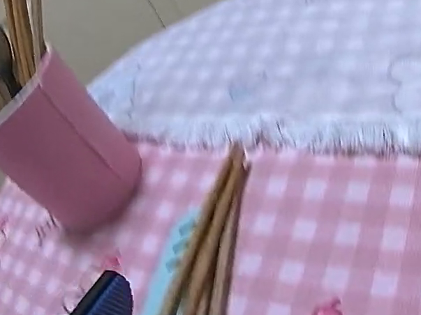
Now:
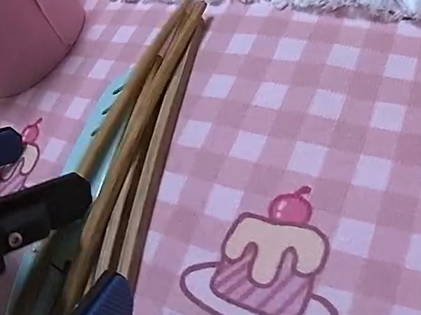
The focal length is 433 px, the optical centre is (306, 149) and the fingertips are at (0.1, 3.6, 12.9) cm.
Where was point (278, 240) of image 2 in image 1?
out of view
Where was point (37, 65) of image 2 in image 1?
[107, 206]
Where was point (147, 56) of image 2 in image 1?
[206, 205]
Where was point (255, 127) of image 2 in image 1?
[295, 255]
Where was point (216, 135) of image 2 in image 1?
[266, 264]
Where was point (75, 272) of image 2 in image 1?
out of view
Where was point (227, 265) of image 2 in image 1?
out of view
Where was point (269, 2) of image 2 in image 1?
[295, 148]
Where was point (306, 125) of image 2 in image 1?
[334, 251]
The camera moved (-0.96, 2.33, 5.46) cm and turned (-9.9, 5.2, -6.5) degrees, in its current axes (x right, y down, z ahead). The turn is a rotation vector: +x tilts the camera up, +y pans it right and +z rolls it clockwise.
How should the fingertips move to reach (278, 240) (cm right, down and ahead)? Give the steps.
In image 1: out of view, so can't triangulate
Depth ~ 14.2 cm
Right of the camera = (x - centre x) * depth / focal length = (278 - 306) * 14.2 / 433 = -0.9 cm
Down from the camera = (y - centre y) * depth / focal length = (240 - 149) * 14.2 / 433 = 3.0 cm
From the fingertips = (right, down, depth) - fingertips = (-0.9, 3.0, 14.2) - (0.1, 3.6, 12.9) = (-1.0, -0.6, 1.3) cm
Between the fingers? maybe
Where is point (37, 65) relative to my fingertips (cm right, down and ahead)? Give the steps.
In image 1: (107, 206)
Lens distortion: too large to triangulate
Depth ~ 20.2 cm
Right of the camera ~ -14.8 cm
Down from the camera ~ -4.6 cm
From the fingertips = (right, down, depth) - fingertips = (-14.8, -4.6, 20.2) - (0.1, 3.6, 12.9) = (-14.9, -8.2, 7.3) cm
Between the fingers? no
